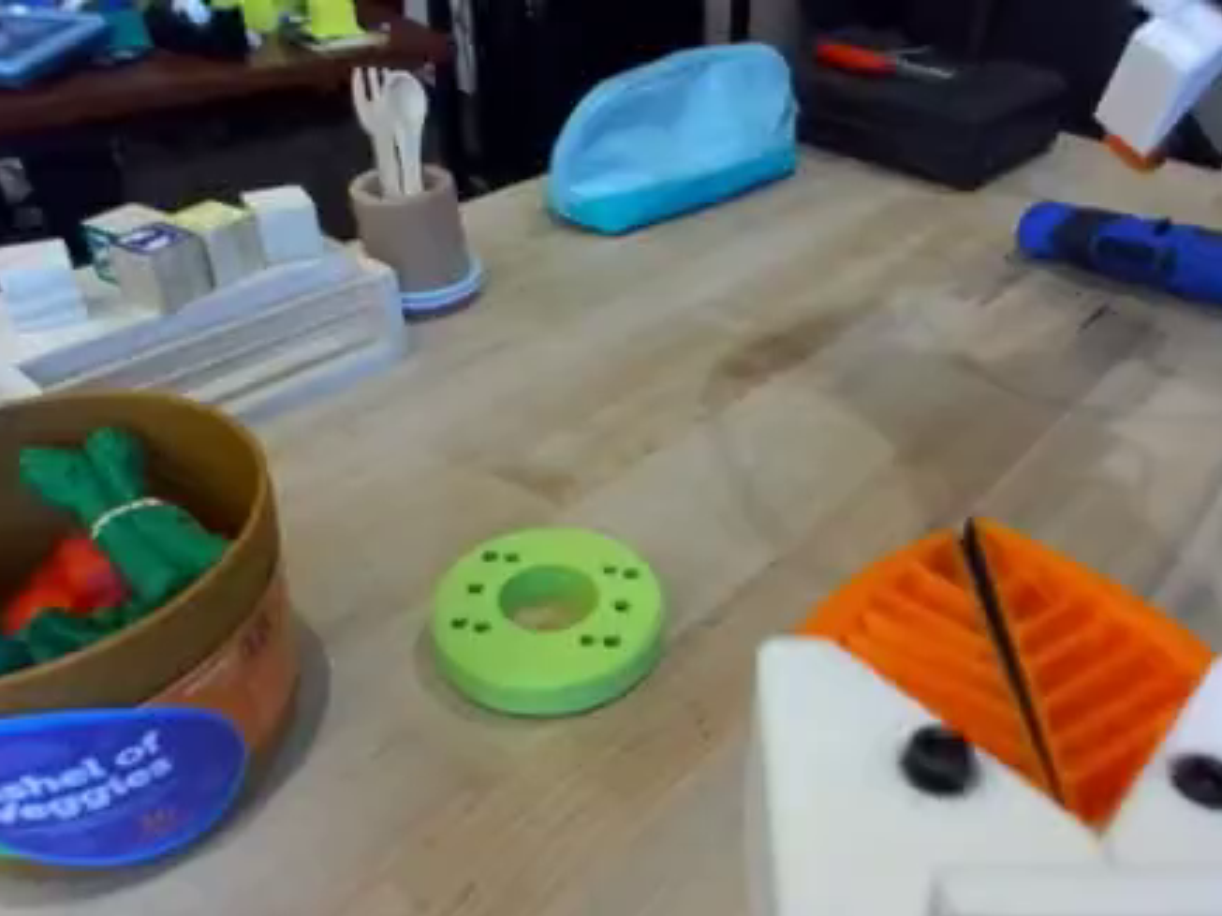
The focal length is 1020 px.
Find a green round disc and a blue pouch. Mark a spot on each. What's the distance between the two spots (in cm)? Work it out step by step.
Green round disc: at (552, 602), depth ≈ 40.7 cm
Blue pouch: at (681, 130), depth ≈ 72.4 cm
Gap across the image ≈ 31.0 cm
Depth gap = 72.4 − 40.7 = 31.7 cm
Total distance = √(gap across the image² + depth gap²) = √(31.0² + 31.7²) = 44.3 cm
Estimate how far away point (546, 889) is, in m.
0.315
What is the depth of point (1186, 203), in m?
0.805
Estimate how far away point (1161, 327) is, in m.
0.636
